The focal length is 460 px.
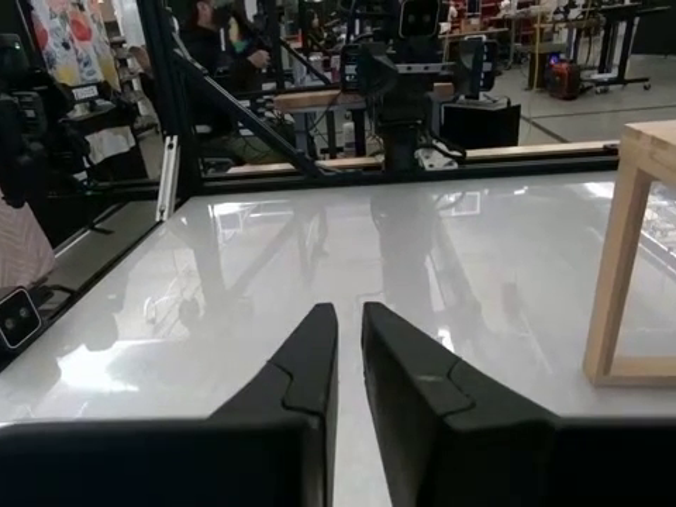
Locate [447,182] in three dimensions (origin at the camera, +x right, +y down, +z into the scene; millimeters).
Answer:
(165, -109, 716)

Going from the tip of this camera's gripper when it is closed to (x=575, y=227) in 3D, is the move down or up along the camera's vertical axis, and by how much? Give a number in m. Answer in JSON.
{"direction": "up", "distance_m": 0.048}

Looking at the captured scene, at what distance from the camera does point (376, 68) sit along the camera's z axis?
540 mm

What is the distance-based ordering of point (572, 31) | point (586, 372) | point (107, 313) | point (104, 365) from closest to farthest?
point (586, 372)
point (104, 365)
point (107, 313)
point (572, 31)

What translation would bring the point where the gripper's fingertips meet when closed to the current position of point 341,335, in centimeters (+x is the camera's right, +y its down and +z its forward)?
(-0.1, 4.9, 26.9)

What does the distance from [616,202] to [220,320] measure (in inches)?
12.41

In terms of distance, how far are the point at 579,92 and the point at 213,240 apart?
16.269 ft

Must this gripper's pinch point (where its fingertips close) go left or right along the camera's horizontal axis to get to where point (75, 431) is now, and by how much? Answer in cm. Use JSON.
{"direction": "left", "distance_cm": 2.4}

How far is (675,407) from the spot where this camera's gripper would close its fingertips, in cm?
27.6

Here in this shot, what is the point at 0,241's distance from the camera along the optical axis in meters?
2.12

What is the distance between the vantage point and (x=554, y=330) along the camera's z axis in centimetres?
36.5

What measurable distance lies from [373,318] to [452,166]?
26.30 inches

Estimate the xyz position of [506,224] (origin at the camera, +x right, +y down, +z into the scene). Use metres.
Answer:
(0.196, -0.034, 0.555)

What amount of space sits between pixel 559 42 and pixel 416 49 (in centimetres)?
502.0

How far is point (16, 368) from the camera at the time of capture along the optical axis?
1.203 feet

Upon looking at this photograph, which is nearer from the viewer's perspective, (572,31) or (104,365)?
(104,365)

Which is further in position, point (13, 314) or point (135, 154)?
point (135, 154)

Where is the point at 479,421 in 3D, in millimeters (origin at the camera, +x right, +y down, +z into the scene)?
(17, 20, 57)

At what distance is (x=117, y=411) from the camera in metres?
0.31

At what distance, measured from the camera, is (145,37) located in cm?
66.6

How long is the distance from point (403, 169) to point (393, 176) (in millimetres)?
19

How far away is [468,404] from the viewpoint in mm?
62

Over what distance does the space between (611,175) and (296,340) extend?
728mm

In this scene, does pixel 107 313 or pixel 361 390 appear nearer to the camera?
pixel 361 390

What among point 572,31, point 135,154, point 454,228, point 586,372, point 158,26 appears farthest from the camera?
point 572,31

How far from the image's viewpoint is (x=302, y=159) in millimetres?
729

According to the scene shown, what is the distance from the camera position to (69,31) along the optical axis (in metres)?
2.58
